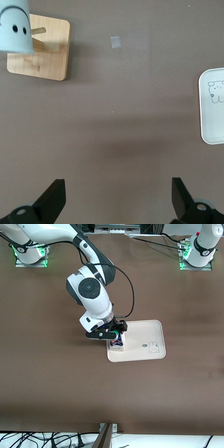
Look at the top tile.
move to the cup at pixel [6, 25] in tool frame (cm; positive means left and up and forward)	(15, 17, 8)
